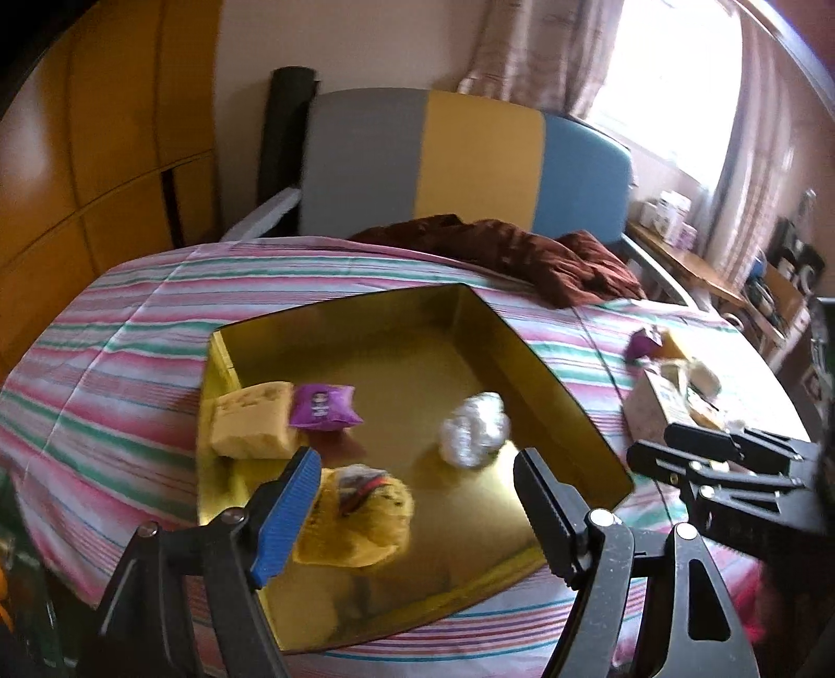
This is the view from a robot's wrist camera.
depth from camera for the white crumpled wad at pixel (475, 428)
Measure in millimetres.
237mm
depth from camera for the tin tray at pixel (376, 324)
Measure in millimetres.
341mm
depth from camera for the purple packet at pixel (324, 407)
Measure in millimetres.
236mm
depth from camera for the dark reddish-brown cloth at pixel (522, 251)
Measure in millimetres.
456mm
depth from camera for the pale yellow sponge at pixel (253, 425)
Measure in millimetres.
211mm
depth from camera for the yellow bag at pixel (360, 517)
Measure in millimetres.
158mm
